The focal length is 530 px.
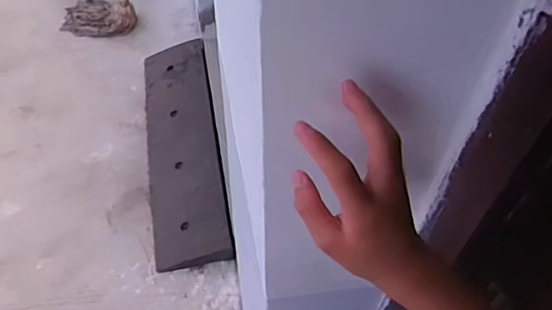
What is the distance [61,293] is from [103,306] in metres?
0.149

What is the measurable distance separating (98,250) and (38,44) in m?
1.067

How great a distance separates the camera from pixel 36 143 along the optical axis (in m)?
2.015

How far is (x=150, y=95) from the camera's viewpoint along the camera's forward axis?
6.961ft

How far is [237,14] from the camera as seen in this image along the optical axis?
640mm

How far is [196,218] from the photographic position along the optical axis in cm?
177.2

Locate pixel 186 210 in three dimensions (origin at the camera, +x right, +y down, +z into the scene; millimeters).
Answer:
(-301, 187, 1795)

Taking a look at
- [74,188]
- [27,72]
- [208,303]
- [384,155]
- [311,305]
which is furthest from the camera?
[27,72]

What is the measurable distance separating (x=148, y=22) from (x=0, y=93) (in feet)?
2.248

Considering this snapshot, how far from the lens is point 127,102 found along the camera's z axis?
212.3 cm

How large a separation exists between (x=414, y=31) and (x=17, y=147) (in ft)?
6.141

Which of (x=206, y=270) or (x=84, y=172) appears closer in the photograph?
(x=206, y=270)

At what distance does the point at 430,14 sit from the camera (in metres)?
0.446

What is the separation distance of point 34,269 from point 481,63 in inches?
65.47

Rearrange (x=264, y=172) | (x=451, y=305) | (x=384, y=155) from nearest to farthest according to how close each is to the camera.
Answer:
(x=384, y=155) → (x=451, y=305) → (x=264, y=172)

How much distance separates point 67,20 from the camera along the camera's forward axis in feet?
7.757

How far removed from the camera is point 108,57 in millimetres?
2266

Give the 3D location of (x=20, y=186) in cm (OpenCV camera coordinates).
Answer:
(-91.3, 11.3, 190.7)

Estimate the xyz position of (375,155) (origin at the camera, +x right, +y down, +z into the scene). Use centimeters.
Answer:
(6.6, 0.0, 35.1)

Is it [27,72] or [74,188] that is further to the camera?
[27,72]

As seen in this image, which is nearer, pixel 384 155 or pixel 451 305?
pixel 384 155

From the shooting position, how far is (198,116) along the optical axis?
199.0cm

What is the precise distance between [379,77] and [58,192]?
1.632 meters
